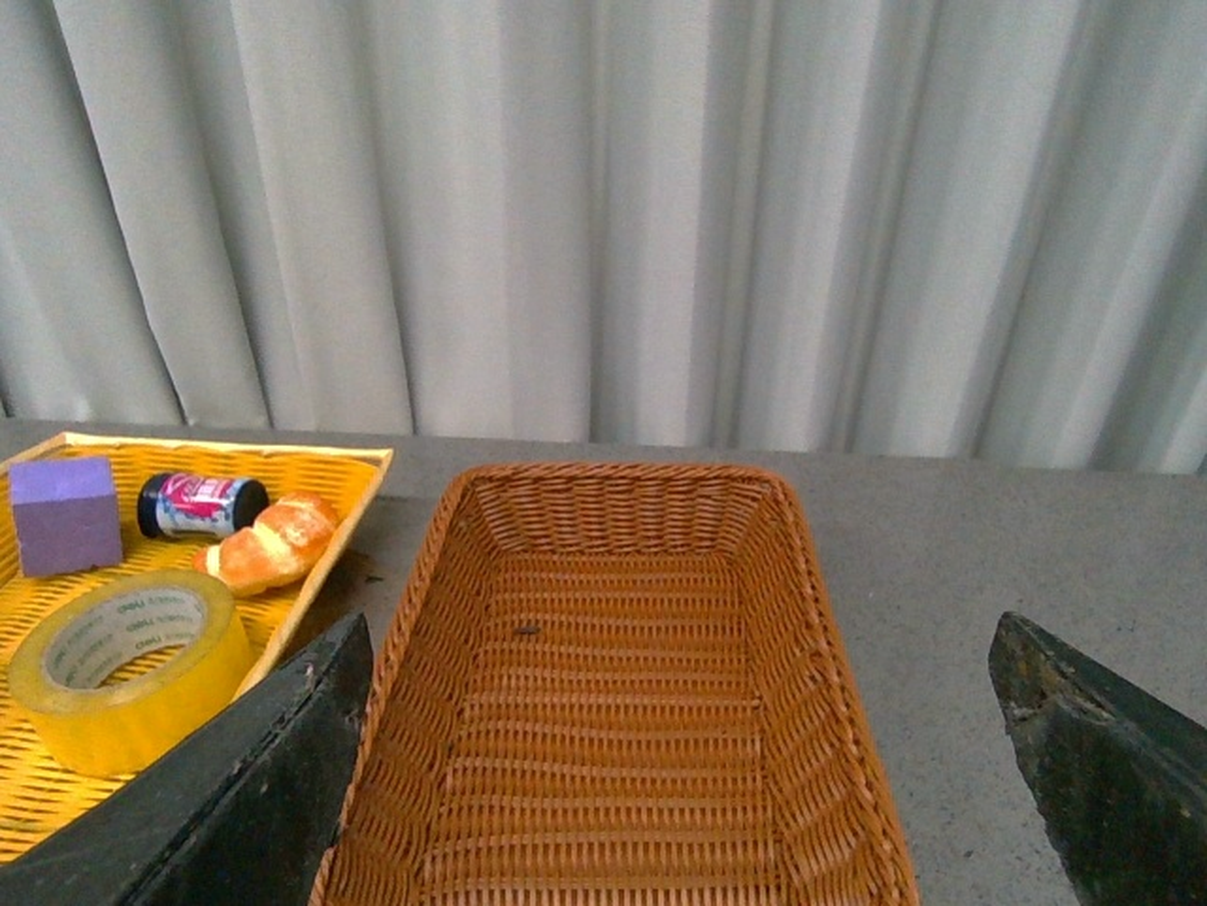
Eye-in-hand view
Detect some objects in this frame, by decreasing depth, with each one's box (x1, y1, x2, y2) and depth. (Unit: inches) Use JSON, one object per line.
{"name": "white curtain", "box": [0, 0, 1207, 472], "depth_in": 25.4}
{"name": "purple cube", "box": [9, 457, 123, 578], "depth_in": 20.0}
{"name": "brown plastic basket", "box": [311, 464, 918, 906], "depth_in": 17.6}
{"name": "yellow tape roll", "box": [9, 570, 253, 776], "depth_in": 15.8}
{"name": "yellow tray", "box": [0, 432, 392, 863], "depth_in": 15.1}

